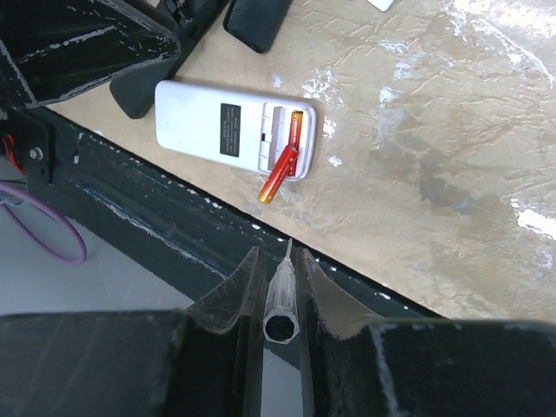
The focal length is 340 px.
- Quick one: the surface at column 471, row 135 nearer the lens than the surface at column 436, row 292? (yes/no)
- Yes
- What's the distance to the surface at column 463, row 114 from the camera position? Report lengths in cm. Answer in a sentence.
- From the lens, the surface at column 463, row 114 is about 19.5 centimetres away.
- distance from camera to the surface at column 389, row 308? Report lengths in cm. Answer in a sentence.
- The z-distance from the camera to the surface at column 389, row 308 is 25.3 centimetres.
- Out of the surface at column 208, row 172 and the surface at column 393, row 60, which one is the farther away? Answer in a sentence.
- Of the two, the surface at column 208, row 172 and the surface at column 393, row 60, the farther is the surface at column 208, row 172.
